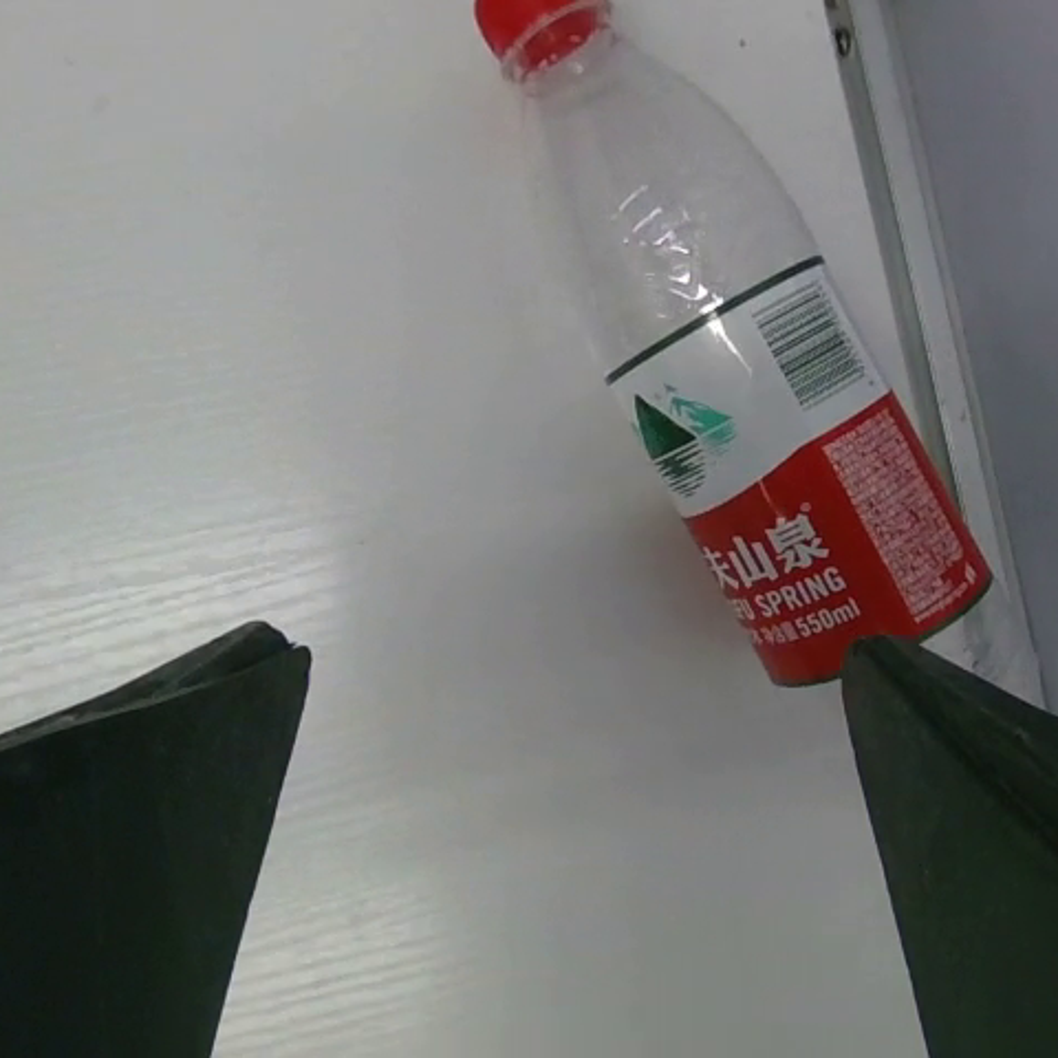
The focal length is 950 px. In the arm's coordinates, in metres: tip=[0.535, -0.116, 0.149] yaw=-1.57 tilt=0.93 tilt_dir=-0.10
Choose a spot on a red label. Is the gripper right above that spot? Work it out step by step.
Red label: at (843, 556)
Spot straight below the gripper: (520, 608)
Gap right in the image ≈ 0.071 m
Gap up in the image ≈ 0.014 m
Image right, in the arm's axes = (cos(yaw), sin(yaw)) = (cos(-1.57), sin(-1.57)) = (0.001, -1.000)
Image up, in the arm's axes = (-sin(yaw), cos(yaw)) = (1.000, 0.001)
Move = gap right * image right + gap up * image up = 0.071 * (0.001, -1.000) + 0.014 * (1.000, 0.001) = (0.014, -0.071) m
New position = tip + move = (0.535, -0.116) + (0.014, -0.071) = (0.549, -0.187) m
Distance to move = sqrt(0.014^2 + (-0.071)^2) = 0.072 m
Lined up (within 0.02 m)? 0.072 >= 0.02, so no
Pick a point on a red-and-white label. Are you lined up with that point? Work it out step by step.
Red-and-white label: at (770, 424)
Spot straight below the gripper: (520, 608)
Gap right in the image ≈ 0.054 m
Gap up in the image ≈ 0.045 m
Image right, in the arm's axes = (cos(yaw), sin(yaw)) = (cos(-1.57), sin(-1.57)) = (0.001, -1.000)
Image up, in the arm's axes = (-sin(yaw), cos(yaw)) = (1.000, 0.001)
Move = gap right * image right + gap up * image up = 0.054 * (0.001, -1.000) + 0.045 * (1.000, 0.001) = (0.045, -0.054) m
New position = tip + move = (0.535, -0.116) + (0.045, -0.054) = (0.580, -0.170) m
Distance to move = sqrt(0.045^2 + (-0.054)^2) = 0.070 m
Lined up (within 0.02 m)? 0.070 >= 0.02, so no
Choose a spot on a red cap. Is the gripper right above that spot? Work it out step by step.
Red cap: at (543, 42)
Spot straight below the gripper: (520, 608)
Gap right in the image ≈ 0.003 m
Gap up in the image ≈ 0.146 m
Image right, in the arm's axes = (cos(yaw), sin(yaw)) = (cos(-1.57), sin(-1.57)) = (0.001, -1.000)
Image up, in the arm's axes = (-sin(yaw), cos(yaw)) = (1.000, 0.001)
Move = gap right * image right + gap up * image up = 0.003 * (0.001, -1.000) + 0.146 * (1.000, 0.001) = (0.146, -0.003) m
New position = tip + move = (0.535, -0.116) + (0.146, -0.003) = (0.681, -0.119) m
Distance to move = sqrt(0.146^2 + (-0.003)^2) = 0.146 m
Lined up (within 0.02 m)? 0.146 >= 0.02, so no
